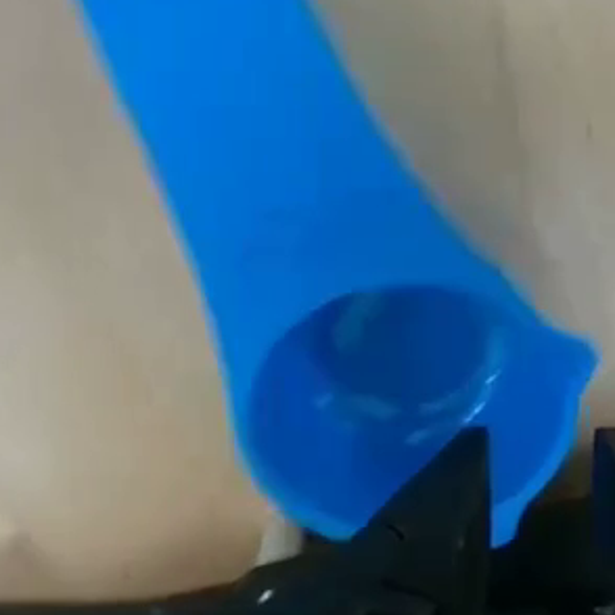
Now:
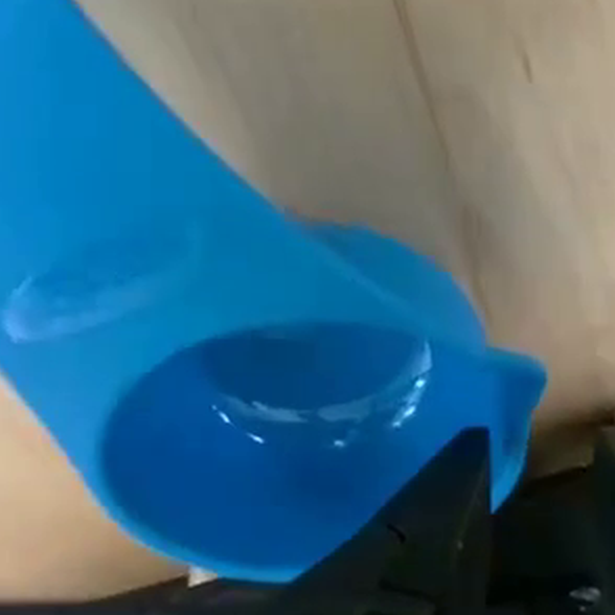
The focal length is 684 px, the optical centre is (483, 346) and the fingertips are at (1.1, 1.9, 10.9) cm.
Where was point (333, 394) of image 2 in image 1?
[418, 385]
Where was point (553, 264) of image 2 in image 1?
[596, 301]
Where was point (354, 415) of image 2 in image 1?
[433, 407]
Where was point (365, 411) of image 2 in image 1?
[442, 404]
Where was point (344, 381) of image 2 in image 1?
[428, 373]
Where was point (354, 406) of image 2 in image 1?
[434, 399]
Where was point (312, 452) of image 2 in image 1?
[393, 442]
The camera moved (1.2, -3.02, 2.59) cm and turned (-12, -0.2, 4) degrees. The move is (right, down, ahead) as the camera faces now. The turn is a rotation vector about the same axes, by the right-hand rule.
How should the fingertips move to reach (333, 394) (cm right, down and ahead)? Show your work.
Match in image 1: (418, 385)
Lens distortion: small
Corrected for the turn = (418, 385) rotated by (12, 0.2, -4) degrees = (418, 245)
Parallax in y = 245 - 394 = -149 px
Pixels from centre = 245 - 346 = -101 px
Depth = (focal length * move down - pixels from centre * move ahead) / parallax = (684 * (-3.02) - (-101) * 2.59) / (-149) = (-2065.68 - (-261.59)) / (-149) = -1804.09 / (-149) = 12.1 cm
Right of the camera = (x - centre x) * depth / focal length = (333 - 483) * 12.1 / 684 = -2.7 cm
Down from the camera = (y - centre y) * depth / focal length = (394 - 346) * 12.1 / 684 = 0.8 cm
Offset = (right, down, depth) - fingertips = (-2.7, 0.8, 12.1) - (1.1, 1.9, 10.9) = (-3.8, -1.1, 1.2) cm
If I closed now, would that point be between the fingertips? maybe
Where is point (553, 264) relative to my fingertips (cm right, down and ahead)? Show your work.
Match in image 1: (596, 301)
Lens distortion: small
Corrected for the turn = (596, 301) rotated by (12, 0.2, -4) degrees = (594, 145)
Parallax in y = 145 - 264 = -119 px
Pixels from centre = 145 - 346 = -201 px
Depth = (focal length * move down - pixels from centre * move ahead) / parallax = (684 * (-3.02) - (-201) * 2.59) / (-119) = (-2065.68 - (-520.59)) / (-119) = -1545.09 / (-119) = 13.0 cm
Right of the camera = (x - centre x) * depth / focal length = (553 - 483) * 13.0 / 684 = 1.3 cm
Down from the camera = (y - centre y) * depth / focal length = (264 - 346) * 13.0 / 684 = -1.6 cm
Offset = (right, down, depth) - fingertips = (1.3, -1.6, 13.0) - (1.1, 1.9, 10.9) = (0.2, -3.5, 2.1) cm
If I closed now, would that point be between the fingertips? no
